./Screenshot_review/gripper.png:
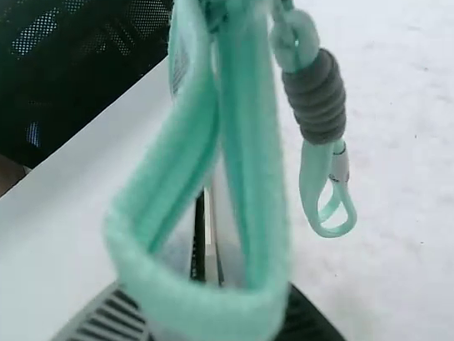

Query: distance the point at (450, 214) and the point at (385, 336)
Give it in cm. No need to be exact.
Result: The distance of the point at (450, 214) from the point at (385, 336) is about 7 cm.
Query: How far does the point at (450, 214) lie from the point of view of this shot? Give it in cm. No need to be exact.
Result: From where the picture was taken, the point at (450, 214) is about 21 cm away.
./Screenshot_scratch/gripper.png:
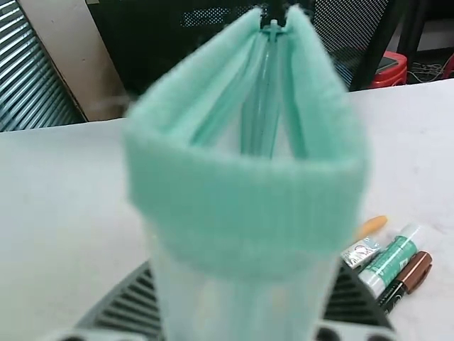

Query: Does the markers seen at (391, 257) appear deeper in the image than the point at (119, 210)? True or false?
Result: false
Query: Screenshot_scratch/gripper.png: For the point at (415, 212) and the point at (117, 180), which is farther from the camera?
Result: Of the point at (415, 212) and the point at (117, 180), the one sitting further away is the point at (117, 180).
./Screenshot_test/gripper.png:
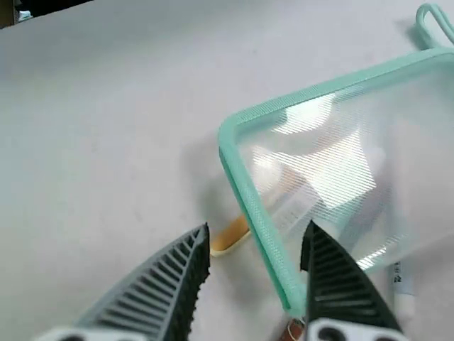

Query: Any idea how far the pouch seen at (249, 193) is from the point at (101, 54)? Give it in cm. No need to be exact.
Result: A string stretched from the pouch seen at (249, 193) to the point at (101, 54) would measure 18 cm.
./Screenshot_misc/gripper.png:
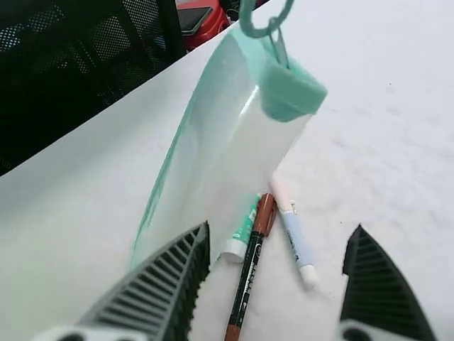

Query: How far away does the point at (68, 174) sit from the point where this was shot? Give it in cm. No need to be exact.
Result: The distance from the camera to the point at (68, 174) is 34 cm.
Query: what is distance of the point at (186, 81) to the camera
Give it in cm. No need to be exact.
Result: The point at (186, 81) is at a depth of 38 cm.
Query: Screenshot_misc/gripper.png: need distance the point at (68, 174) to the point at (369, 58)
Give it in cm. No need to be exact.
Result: The straight-line distance between the point at (68, 174) and the point at (369, 58) is 34 cm.
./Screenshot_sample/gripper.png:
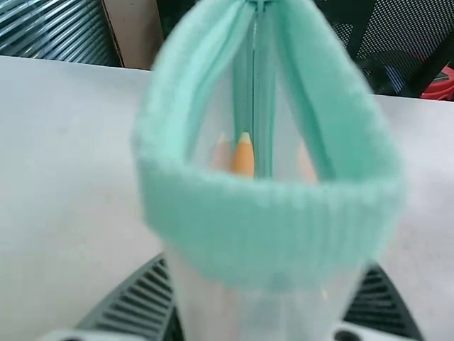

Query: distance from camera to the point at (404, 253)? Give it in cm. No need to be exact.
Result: Seen from the camera, the point at (404, 253) lies at a depth of 26 cm.
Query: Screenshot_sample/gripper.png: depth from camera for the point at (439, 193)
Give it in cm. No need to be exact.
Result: The distance from the camera to the point at (439, 193) is 30 cm.
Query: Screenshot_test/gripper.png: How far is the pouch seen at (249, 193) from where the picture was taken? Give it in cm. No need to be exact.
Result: The pouch seen at (249, 193) is at a depth of 17 cm.
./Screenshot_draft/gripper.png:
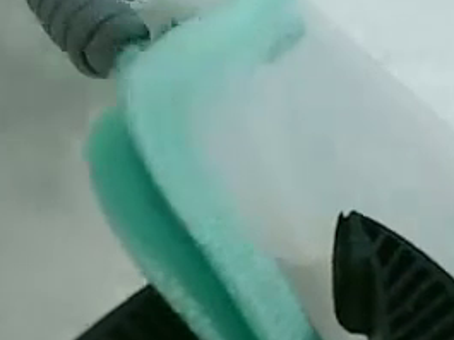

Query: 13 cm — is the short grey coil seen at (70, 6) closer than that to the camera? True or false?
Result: false
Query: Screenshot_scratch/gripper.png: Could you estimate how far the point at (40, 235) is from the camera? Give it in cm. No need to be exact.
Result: By my estimate, the point at (40, 235) is 28 cm from the camera.
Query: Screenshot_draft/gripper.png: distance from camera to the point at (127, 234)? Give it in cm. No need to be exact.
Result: From the lens, the point at (127, 234) is about 12 cm away.
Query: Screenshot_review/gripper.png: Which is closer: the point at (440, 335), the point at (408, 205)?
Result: Between the point at (440, 335) and the point at (408, 205), the one that comes first in depth is the point at (440, 335).
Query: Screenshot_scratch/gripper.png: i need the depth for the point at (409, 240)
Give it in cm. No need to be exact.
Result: Seen from the camera, the point at (409, 240) lies at a depth of 25 cm.
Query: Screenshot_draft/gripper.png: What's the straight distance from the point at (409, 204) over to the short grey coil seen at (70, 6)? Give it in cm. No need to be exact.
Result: The direct distance between the point at (409, 204) and the short grey coil seen at (70, 6) works out to 10 cm.
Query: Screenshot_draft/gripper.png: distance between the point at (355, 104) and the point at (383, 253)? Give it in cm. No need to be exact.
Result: From the point at (355, 104) to the point at (383, 253) it is 9 cm.
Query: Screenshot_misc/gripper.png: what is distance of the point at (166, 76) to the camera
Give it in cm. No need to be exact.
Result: The camera is separated from the point at (166, 76) by 40 cm.
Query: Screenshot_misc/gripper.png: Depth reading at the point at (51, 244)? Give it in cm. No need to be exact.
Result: The z-distance from the camera to the point at (51, 244) is 30 cm.
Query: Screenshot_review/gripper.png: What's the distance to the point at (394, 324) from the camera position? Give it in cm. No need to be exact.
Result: Seen from the camera, the point at (394, 324) lies at a depth of 19 cm.
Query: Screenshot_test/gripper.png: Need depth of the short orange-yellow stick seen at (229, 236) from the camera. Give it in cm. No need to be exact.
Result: The short orange-yellow stick seen at (229, 236) has a depth from the camera of 21 cm.
